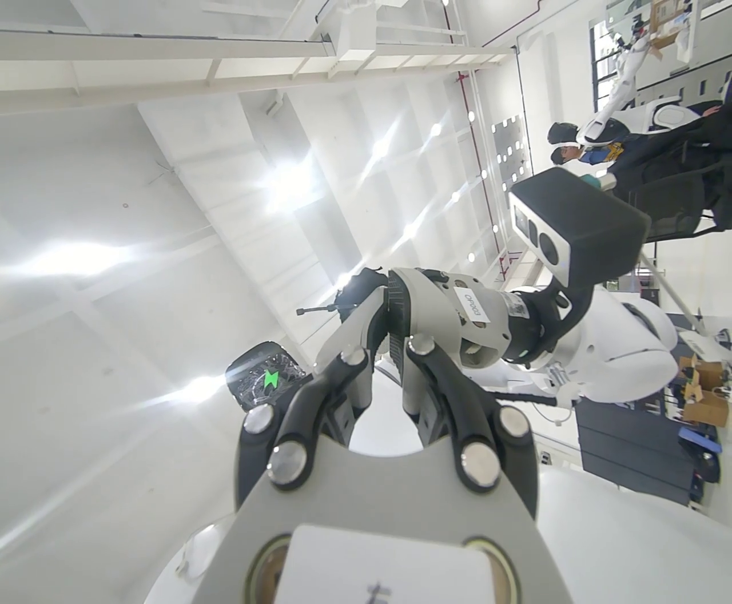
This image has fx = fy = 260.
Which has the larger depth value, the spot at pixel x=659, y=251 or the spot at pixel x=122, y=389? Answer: the spot at pixel x=659, y=251
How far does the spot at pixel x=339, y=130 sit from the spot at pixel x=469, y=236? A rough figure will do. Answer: about 4.4 metres
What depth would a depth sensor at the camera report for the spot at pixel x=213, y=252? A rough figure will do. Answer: about 4.6 metres
